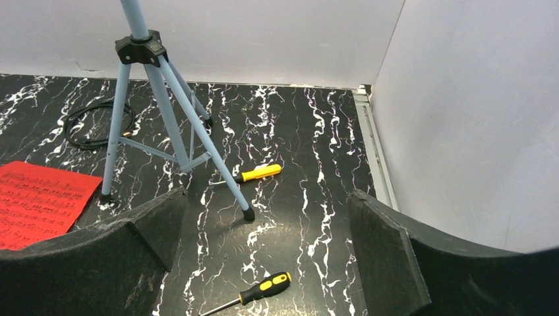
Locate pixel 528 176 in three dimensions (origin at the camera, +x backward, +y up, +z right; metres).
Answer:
(-0.307, -0.017, 0.270)

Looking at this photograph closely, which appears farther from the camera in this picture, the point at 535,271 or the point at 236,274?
the point at 236,274

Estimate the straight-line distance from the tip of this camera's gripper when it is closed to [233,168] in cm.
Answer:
46.5

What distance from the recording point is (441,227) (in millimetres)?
457

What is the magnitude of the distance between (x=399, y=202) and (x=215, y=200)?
0.381 metres

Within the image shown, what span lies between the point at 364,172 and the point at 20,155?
2.389 ft

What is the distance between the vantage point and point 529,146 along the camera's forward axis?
0.308 meters

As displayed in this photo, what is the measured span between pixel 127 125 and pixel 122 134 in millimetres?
30

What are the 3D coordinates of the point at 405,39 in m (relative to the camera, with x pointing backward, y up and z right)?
(-0.616, 0.263, 0.273)

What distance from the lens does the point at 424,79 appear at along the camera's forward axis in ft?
1.753

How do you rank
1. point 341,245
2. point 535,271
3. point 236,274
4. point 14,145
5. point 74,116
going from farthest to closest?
point 74,116, point 14,145, point 341,245, point 236,274, point 535,271

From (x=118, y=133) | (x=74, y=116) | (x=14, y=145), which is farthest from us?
(x=74, y=116)

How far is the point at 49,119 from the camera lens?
66.3 cm

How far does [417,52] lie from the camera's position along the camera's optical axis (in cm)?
56.1

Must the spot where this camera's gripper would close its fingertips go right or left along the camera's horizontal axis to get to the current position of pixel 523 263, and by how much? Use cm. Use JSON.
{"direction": "right", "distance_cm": 4.6}

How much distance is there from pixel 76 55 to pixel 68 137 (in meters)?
0.260

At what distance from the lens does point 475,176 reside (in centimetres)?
38.7

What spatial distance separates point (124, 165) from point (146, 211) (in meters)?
0.561

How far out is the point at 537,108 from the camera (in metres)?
0.301

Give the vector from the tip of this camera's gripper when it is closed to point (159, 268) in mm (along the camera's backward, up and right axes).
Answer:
(35, -26, -41)

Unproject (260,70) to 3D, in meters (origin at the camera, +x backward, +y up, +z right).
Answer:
(-0.777, 0.247, -0.053)

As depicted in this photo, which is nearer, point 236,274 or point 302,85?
point 236,274

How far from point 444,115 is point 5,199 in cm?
79.8

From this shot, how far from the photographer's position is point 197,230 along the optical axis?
514 mm

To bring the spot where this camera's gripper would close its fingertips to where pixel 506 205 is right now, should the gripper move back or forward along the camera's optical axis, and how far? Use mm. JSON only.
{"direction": "forward", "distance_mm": 184}

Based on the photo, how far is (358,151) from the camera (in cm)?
65.3
